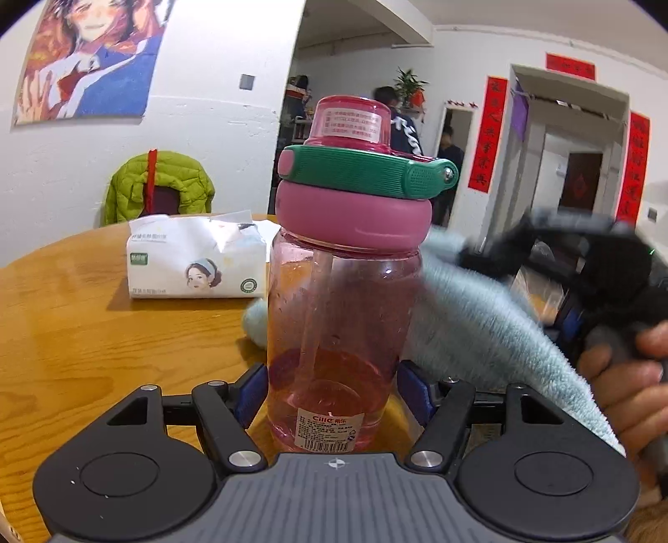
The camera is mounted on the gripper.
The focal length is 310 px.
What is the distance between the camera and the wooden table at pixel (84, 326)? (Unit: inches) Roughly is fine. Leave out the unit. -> 9
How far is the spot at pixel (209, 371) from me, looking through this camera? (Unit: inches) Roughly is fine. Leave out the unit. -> 9
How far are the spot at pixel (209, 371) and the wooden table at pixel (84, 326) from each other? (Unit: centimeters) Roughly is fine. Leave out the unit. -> 15
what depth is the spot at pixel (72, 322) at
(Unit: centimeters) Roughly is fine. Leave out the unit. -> 22
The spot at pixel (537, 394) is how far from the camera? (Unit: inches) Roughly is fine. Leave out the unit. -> 3
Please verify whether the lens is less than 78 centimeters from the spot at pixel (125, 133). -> No
